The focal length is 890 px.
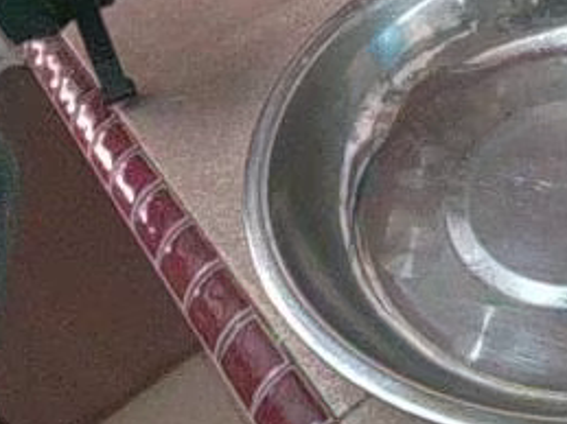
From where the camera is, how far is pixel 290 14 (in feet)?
0.962

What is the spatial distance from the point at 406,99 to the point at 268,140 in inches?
1.70

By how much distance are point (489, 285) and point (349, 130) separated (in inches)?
2.15

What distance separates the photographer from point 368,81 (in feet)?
0.777

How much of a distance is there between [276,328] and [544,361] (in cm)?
6.5

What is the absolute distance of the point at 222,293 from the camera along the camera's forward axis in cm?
23.6

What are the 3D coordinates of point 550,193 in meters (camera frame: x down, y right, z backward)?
(-0.005, 0.065, -0.217)

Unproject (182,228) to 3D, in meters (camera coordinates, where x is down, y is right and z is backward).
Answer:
(0.004, -0.029, -0.254)

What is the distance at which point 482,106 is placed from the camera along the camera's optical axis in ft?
0.779

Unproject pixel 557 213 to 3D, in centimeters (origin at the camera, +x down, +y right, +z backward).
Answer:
(0.0, 6.5, -21.4)

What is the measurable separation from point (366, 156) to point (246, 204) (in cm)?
4.0

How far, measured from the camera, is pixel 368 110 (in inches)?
9.29

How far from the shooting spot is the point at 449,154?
23.3cm

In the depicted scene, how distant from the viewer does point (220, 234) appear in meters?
0.248

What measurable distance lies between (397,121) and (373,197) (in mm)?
23

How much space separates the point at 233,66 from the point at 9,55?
72 millimetres

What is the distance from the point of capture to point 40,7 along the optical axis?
9.80 inches

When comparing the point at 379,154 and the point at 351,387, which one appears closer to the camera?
the point at 351,387

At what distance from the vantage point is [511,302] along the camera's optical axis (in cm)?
20.4
